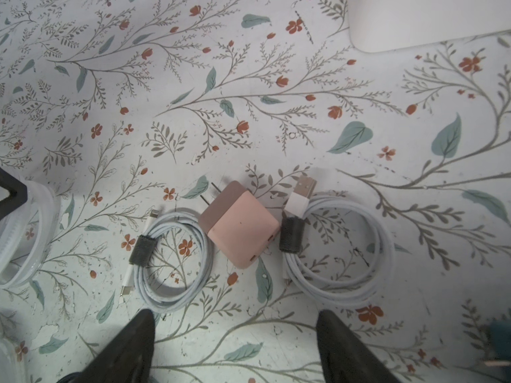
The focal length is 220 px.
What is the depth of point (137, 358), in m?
0.08
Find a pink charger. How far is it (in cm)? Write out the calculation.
Location: (237, 223)
Endpoints: (214, 199), (263, 250)
Size in pixels = sqrt((263 - 214)**2 + (250 - 199)**2) = 71 px
True size ~ 4.9 cm
Distance from the camera = focal length * true size / size in pixels = 220 * 4.9 / 71 = 15.2 cm
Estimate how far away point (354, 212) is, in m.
0.16
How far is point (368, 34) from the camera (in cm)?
17.7
